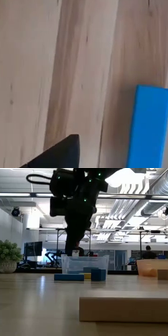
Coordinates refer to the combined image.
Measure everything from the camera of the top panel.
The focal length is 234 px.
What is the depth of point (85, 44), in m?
0.180
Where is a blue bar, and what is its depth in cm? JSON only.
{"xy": [148, 138], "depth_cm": 16.4}
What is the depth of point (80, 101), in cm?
18.1
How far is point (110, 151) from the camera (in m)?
0.180
